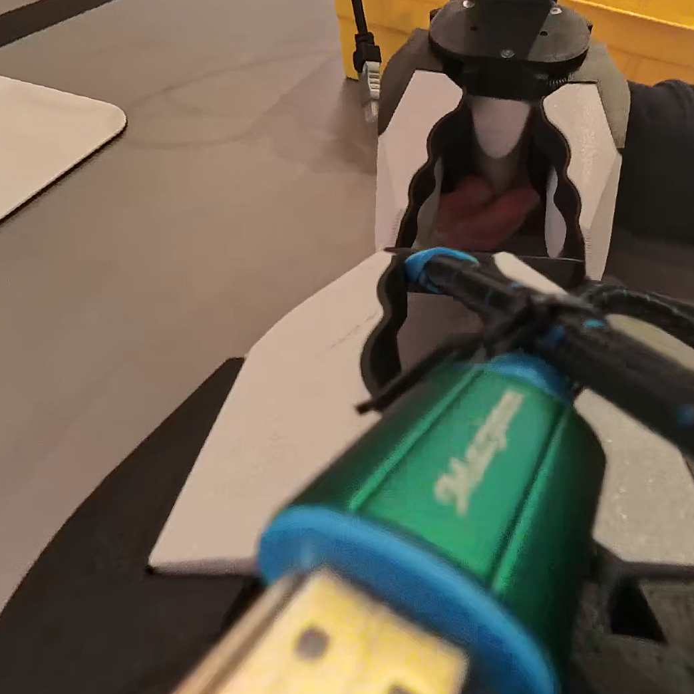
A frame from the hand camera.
**Question:** Is the camera more than 27 centimetres away from the spot at pixel (51, 162)? Reply YES or NO.
**Answer:** YES

**Question:** State how much farther from the camera the spot at pixel (403, 354) is than the spot at pixel (569, 117). Answer in centimetres. Just the number.
**Answer:** 7.7

**Question:** Camera distance of the spot at pixel (324, 244)? Answer in centimetres. Just the number.
**Answer:** 32.3

**Question:** The spot at pixel (84, 250) or the spot at pixel (389, 201): which one is farther away from the camera?
**Answer:** spot at pixel (84, 250)

**Question:** Depth estimate for the spot at pixel (43, 170), please. Answer in centimetres. Just the number.
**Answer:** 36.2

**Question:** Please determine how far apart the spot at pixel (51, 162) and the spot at pixel (324, 244) are. Answer in centimetres. Just the number.
**Answer:** 18.3

**Question:** What is the direct line distance between the spot at pixel (43, 170) and the spot at pixel (84, 250)? Answer in centimetres. Just the number.
**Answer:** 8.0

